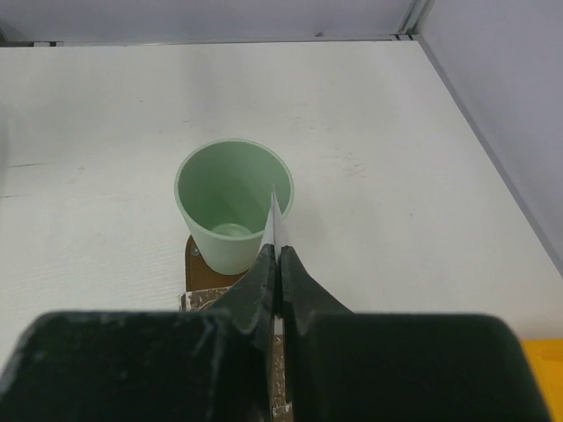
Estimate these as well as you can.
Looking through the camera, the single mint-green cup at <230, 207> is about 35.0 centimeters away.
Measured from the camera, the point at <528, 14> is 47.9 centimeters away.
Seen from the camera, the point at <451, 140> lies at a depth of 53.8 centimeters.
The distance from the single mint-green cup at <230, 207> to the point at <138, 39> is 42.1 centimeters.
